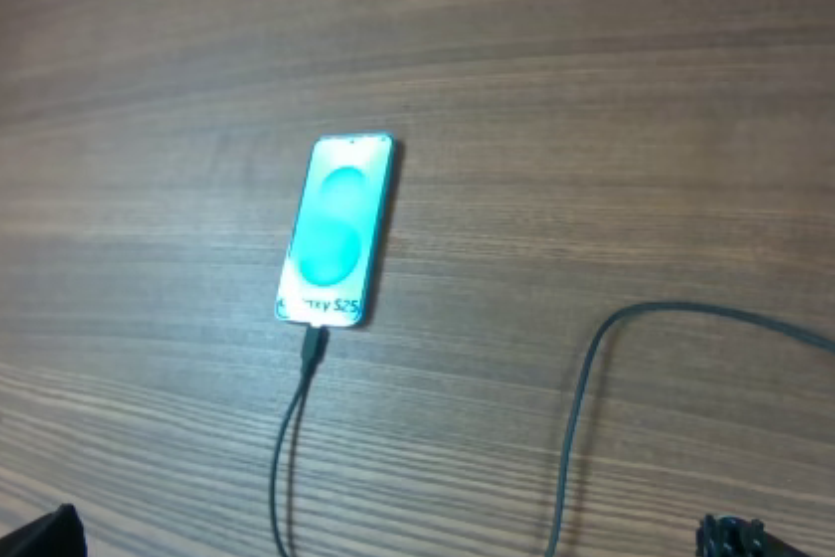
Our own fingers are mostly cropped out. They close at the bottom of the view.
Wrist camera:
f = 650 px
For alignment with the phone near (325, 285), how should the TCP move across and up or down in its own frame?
It's 5.2 centimeters to the left and 10.2 centimeters down.
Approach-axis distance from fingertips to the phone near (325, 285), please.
34.9 centimeters from the fingertips.
